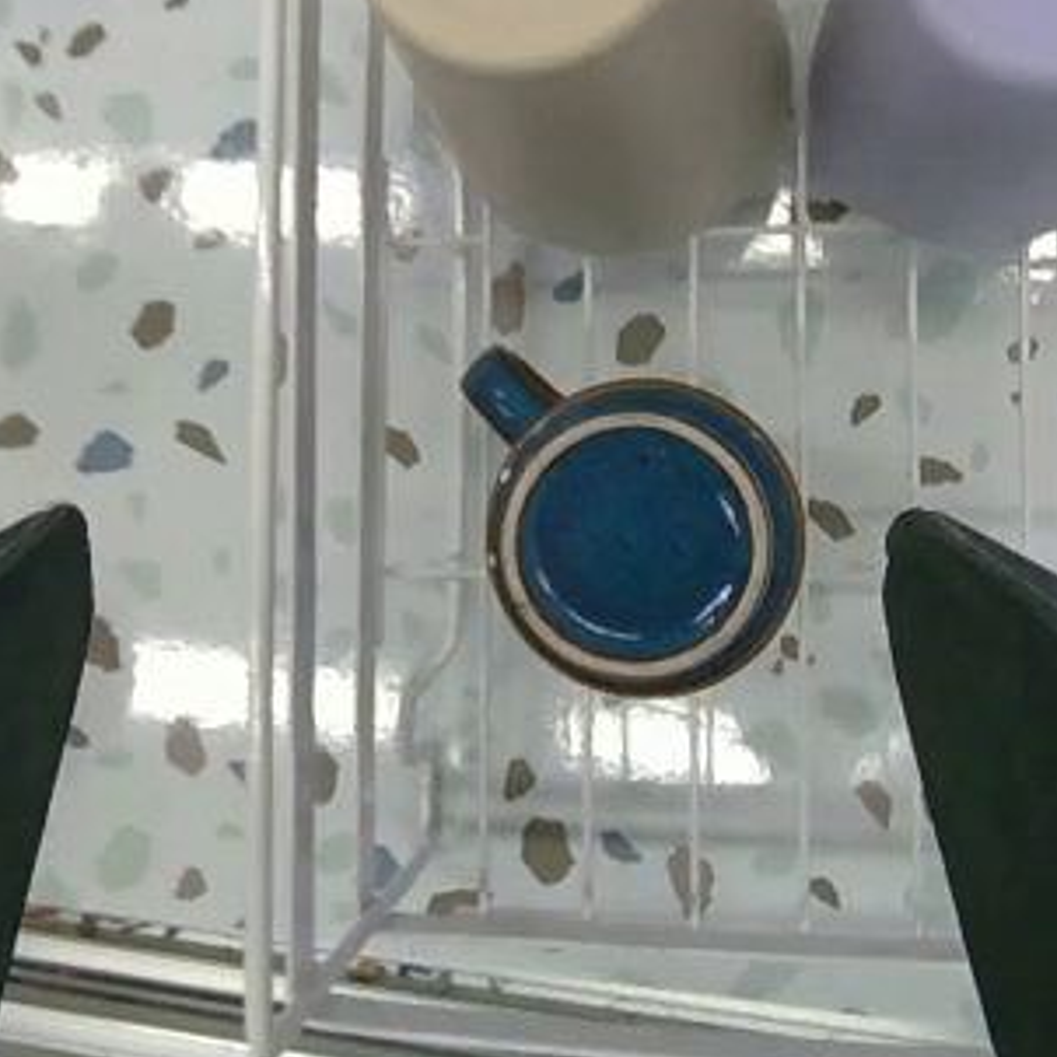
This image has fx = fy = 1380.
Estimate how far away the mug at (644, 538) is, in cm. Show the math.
Physical size ≈ 6.2 cm
Edges: (623, 379), (666, 695)
Apparent size = √((666 - 623)² + (695 - 379)²) = 319 px
Depth = focal length × physical size / apparent size = 1380 × 6.2 / 319 = 26.8 cm
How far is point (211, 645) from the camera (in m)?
0.408
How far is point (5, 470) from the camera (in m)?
0.423
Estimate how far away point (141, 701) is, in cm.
41.1
